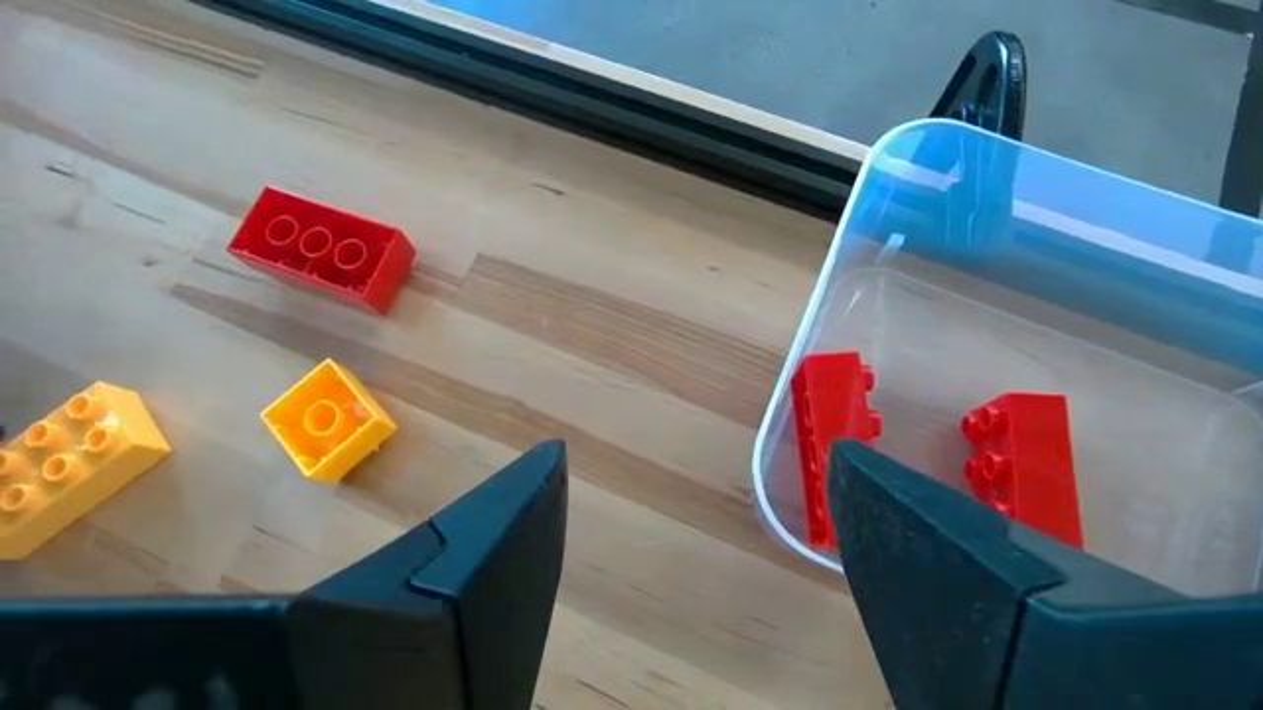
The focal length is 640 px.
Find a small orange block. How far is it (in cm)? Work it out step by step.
Location: (330, 425)
Endpoints: (296, 383), (358, 460)
Apparent size = √((358 − 296)² + (460 − 383)²) = 99 px
Real size ≈ 3.6 cm
Distance from the camera = focal length × real size / apparent size = 640 × 3.6 / 99 = 23.3 cm
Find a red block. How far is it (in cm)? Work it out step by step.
Location: (336, 253)
Endpoints: (244, 219), (405, 276)
Apparent size = √((405 − 244)² + (276 − 219)²) = 171 px
Real size ≈ 6.8 cm
Distance from the camera = focal length × real size / apparent size = 640 × 6.8 / 171 = 25.5 cm
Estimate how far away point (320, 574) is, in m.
0.24
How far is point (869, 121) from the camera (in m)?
1.26
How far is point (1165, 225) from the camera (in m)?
0.20
